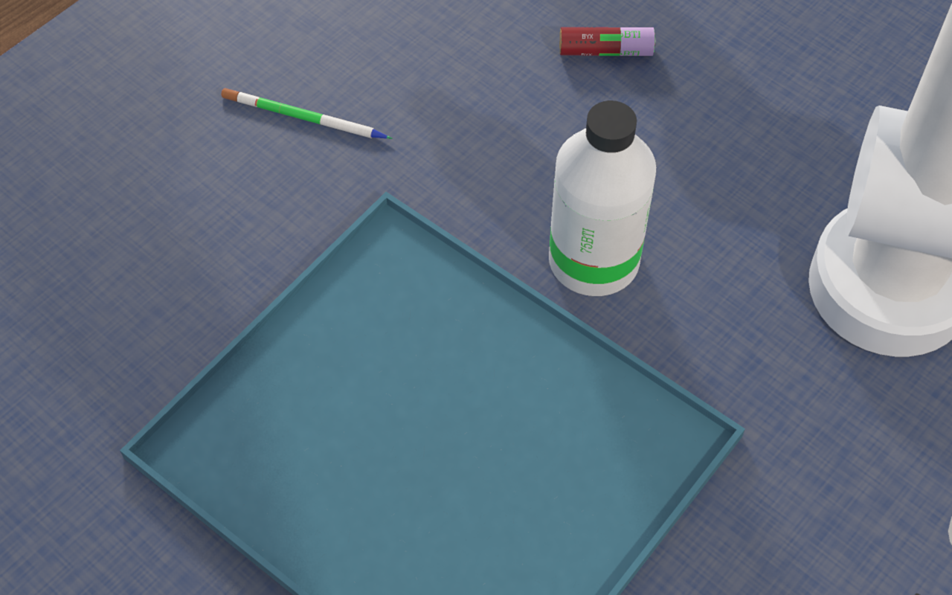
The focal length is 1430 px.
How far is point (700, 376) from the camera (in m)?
0.932
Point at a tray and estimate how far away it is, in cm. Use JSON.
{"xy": [431, 431], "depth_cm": 90.7}
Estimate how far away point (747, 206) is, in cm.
100.5
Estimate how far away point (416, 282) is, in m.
0.967
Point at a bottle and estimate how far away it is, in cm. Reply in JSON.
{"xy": [601, 202], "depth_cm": 87.6}
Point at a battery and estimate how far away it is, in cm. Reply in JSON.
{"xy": [607, 41], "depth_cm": 106.2}
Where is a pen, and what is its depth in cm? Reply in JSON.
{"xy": [302, 114], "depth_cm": 104.0}
